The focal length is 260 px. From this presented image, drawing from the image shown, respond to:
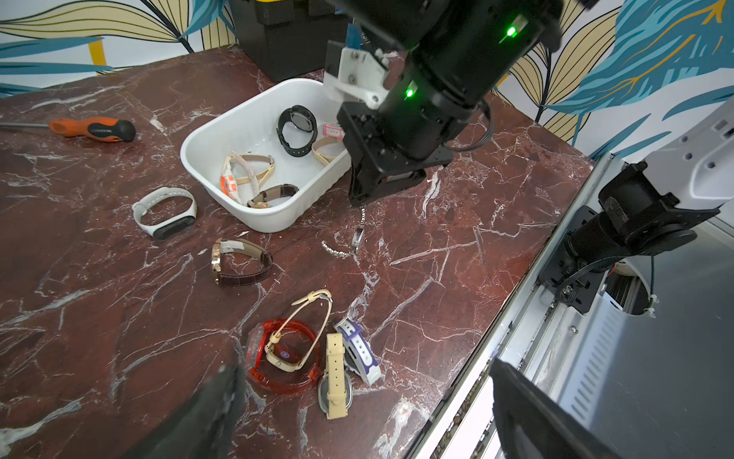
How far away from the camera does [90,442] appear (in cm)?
21.9

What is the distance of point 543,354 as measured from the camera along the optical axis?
12.52 inches

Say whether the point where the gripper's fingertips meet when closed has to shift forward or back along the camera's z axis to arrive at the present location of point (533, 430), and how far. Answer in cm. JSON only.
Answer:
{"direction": "back", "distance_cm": 2.3}

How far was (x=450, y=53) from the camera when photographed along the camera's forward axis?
0.151m

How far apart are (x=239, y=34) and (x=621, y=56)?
74.2cm

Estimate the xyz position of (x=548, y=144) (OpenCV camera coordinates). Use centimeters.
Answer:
(39.4, -17.1, 55.6)

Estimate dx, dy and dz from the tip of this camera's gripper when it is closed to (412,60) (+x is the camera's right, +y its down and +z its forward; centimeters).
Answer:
(3.0, -15.4, 7.4)

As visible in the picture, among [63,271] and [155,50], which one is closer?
[63,271]

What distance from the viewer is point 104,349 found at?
25.3 centimetres

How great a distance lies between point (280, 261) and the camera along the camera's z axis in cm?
32.8

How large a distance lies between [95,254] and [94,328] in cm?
8.5

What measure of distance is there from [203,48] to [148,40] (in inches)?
3.92

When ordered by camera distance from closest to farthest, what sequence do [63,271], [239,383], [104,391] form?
[239,383]
[104,391]
[63,271]

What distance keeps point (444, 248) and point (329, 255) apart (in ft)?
0.550

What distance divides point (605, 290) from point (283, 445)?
46.6cm

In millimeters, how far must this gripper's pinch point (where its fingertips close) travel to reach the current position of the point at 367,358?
173

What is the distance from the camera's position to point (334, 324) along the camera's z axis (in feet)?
0.984

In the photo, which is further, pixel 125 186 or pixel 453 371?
pixel 125 186

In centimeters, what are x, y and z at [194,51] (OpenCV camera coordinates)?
(-36.6, -35.4, 54.7)

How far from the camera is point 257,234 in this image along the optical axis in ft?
1.122

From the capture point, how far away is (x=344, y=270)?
33.5 cm

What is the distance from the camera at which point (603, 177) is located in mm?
525

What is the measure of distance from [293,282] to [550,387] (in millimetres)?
324

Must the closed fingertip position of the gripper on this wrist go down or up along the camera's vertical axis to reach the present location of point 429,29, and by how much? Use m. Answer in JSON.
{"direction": "up", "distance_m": 0.157}

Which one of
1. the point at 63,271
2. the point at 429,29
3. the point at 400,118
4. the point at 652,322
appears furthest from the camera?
the point at 652,322

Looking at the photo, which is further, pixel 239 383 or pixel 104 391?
pixel 104 391

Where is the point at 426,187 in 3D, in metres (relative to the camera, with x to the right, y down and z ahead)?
(0.102, -0.064, 0.433)
